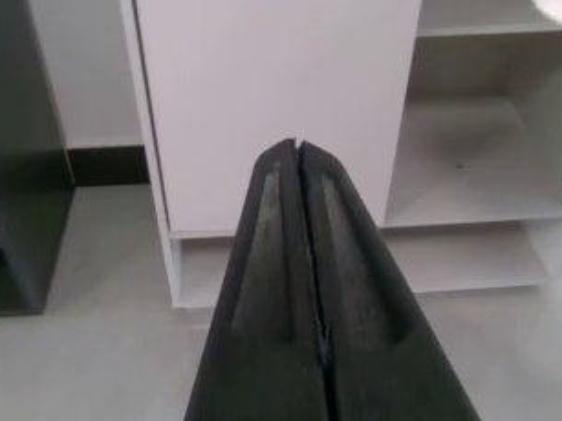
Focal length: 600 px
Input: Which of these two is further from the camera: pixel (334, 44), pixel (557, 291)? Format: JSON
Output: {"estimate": "pixel (557, 291)"}
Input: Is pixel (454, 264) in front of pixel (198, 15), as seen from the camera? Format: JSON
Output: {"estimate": false}
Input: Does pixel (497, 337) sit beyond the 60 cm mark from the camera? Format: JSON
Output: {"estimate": true}
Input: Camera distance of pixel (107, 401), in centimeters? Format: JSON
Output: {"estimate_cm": 72.2}
